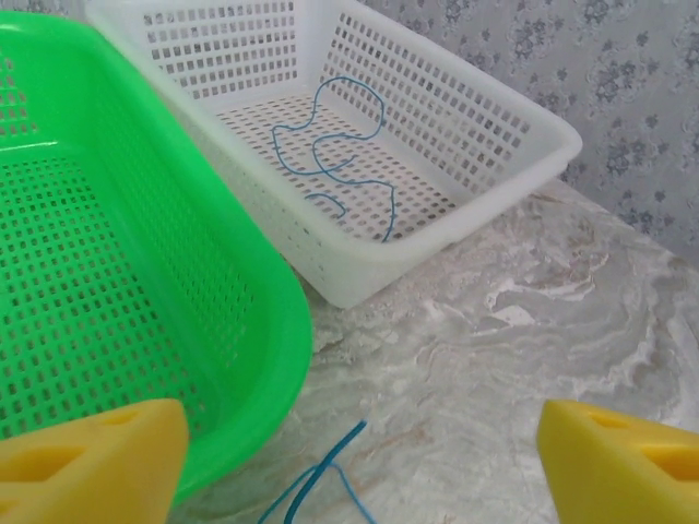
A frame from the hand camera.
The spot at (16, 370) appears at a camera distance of 23.5 centimeters.
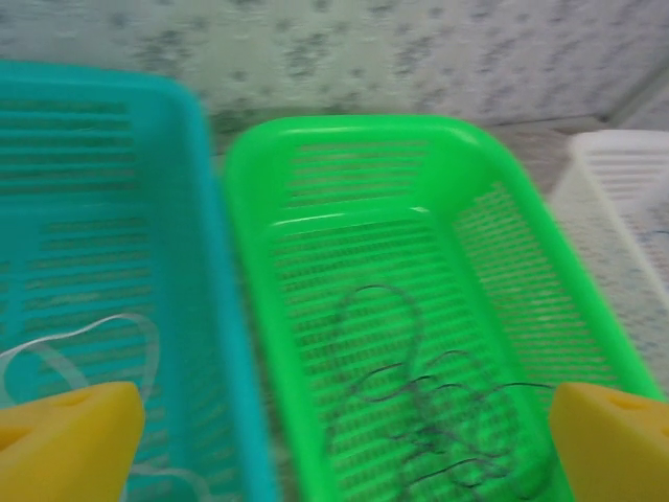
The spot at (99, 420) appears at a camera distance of 7.9 centimeters.
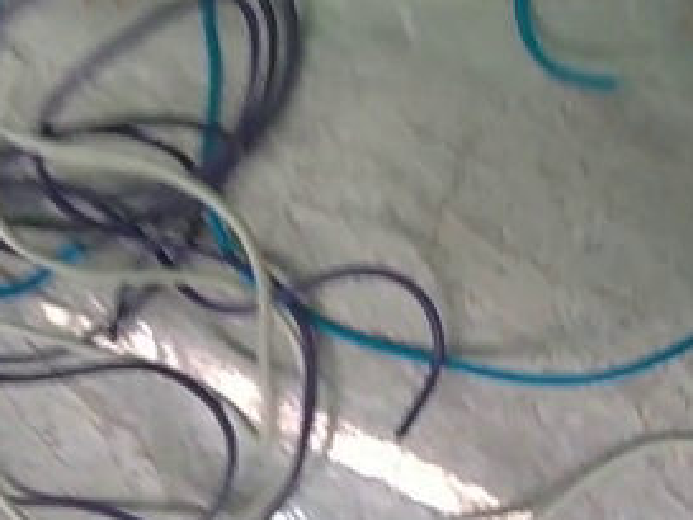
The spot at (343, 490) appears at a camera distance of 18.2 centimeters.
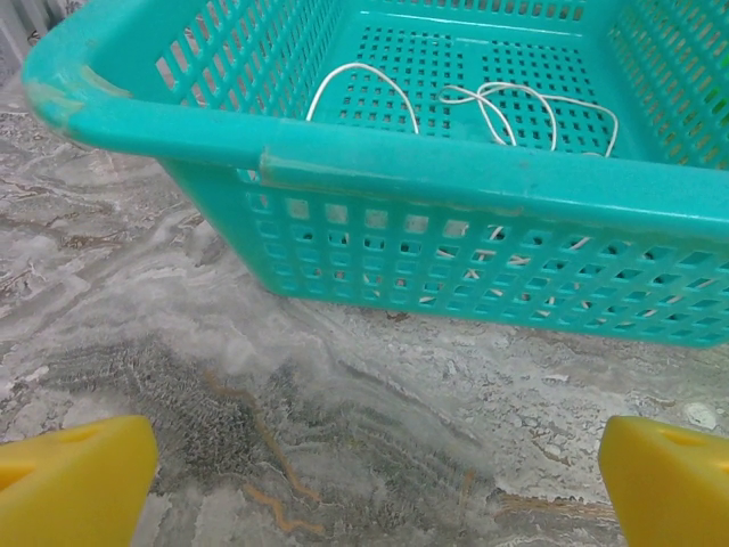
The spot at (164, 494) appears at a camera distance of 14.1 centimeters.
